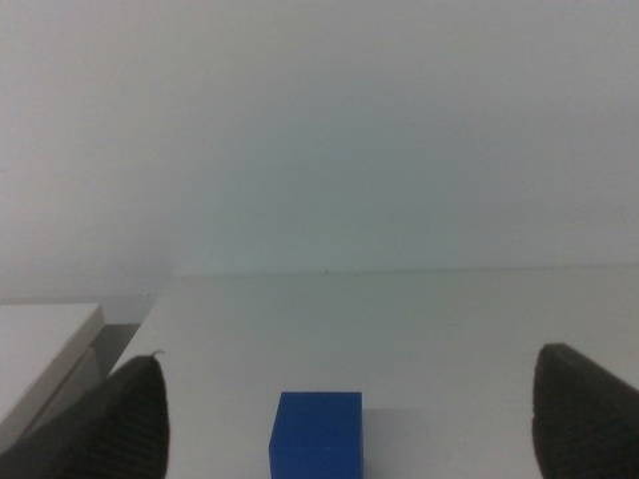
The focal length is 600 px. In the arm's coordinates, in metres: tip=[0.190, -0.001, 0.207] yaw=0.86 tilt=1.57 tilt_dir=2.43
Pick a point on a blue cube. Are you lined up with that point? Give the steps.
Blue cube: at (317, 434)
Where the gripper would land if it went straight down: below the picture
Gap right in the picture ≈ -0.015 m
Gap up in the picture ≈ 0.180 m
Picture right, in the arm's axes = (cos(yaw), sin(yaw)) = (cos(0.86), sin(0.86)) = (0.652, 0.758)
Picture up, in the arm's axes = (-sin(yaw), cos(yaw)) = (-0.758, 0.652)
Move = gap right × picture right + gap up × picture up = -0.015 × (0.652, 0.758) + 0.180 × (-0.758, 0.652) = (-0.146, 0.106) m
Target = tip + move = (0.190, -0.001) + (-0.146, 0.106) = (0.044, 0.105) m
Distance to move = √((-0.146)² + 0.106²) = 0.180 m
Lined up (within 0.02 m)? 0.180 ≥ 0.02, so no
